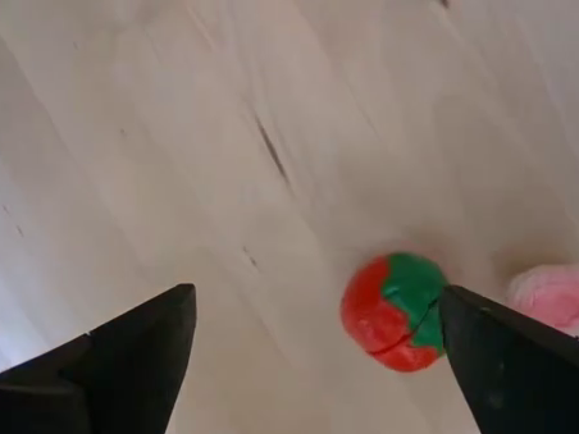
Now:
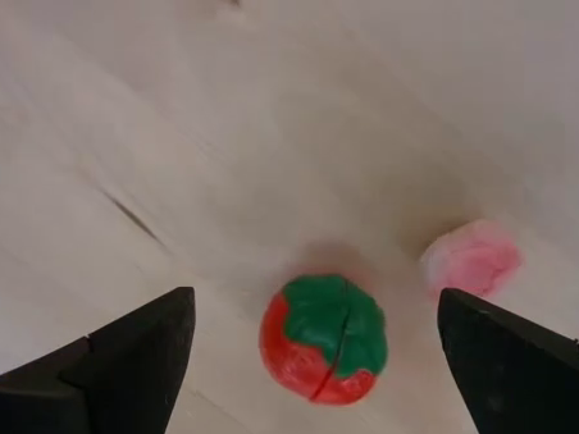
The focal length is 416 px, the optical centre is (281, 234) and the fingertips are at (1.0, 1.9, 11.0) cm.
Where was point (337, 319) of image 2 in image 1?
[427, 298]
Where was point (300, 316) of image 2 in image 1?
[395, 284]
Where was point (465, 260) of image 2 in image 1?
[555, 293]
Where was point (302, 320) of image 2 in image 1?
[397, 287]
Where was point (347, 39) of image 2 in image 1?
[529, 65]
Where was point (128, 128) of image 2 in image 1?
[305, 80]
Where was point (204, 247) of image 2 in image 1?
[324, 202]
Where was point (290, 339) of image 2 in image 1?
[380, 298]
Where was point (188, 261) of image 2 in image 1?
[306, 209]
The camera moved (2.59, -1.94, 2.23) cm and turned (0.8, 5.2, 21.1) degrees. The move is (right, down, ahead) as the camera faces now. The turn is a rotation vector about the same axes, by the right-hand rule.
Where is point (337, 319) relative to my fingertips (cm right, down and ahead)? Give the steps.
In image 1: (427, 298)
Lens distortion: small
Without the rotation = (427, 298) rotated by (-0.8, -5.2, -21.1) degrees = (400, 253)
Parallax in y = 253 - 319 = -66 px
Pixels from centre = 253 - 234 = 19 px
Depth = (focal length * move down - pixels from centre * move ahead) / parallax = (416 * (-1.94) - 19 * 2.23) / (-66) = (-807.04 - 42.37) / (-66) = -849.41 / (-66) = 12.9 cm
Right of the camera = (x - centre x) * depth / focal length = (337 - 281) * 12.9 / 416 = 1.7 cm
Down from the camera = (y - centre y) * depth / focal length = (319 - 234) * 12.9 / 416 = 2.6 cm
From the fingertips = (right, down, depth) - fingertips = (1.7, 2.6, 12.9) - (1.0, 1.9, 11.0) = (0.7, 0.7, 1.9) cm
Between the fingers? no
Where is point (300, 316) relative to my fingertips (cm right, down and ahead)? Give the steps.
In image 1: (395, 284)
Lens distortion: small
Without the rotation = (395, 284) rotated by (-0.8, -5.2, -21.1) degrees = (367, 252)
Parallax in x = 367 - 300 = 67 px
Pixels from centre = 367 - 281 = 86 px
Depth = (focal length * move right - pixels from centre * move ahead) / parallax = (416 * 2.59 - 86 * 2.23) / 67 = (1077.44 - 191.78) / 67 = 885.66 / 67 = 13.2 cm
Right of the camera = (x - centre x) * depth / focal length = (300 - 281) * 13.2 / 416 = 0.6 cm
Down from the camera = (y - centre y) * depth / focal length = (316 - 234) * 13.2 / 416 = 2.6 cm
From the fingertips = (right, down, depth) - fingertips = (0.6, 2.6, 13.2) - (1.0, 1.9, 11.0) = (-0.4, 0.7, 2.2) cm
Between the fingers? no
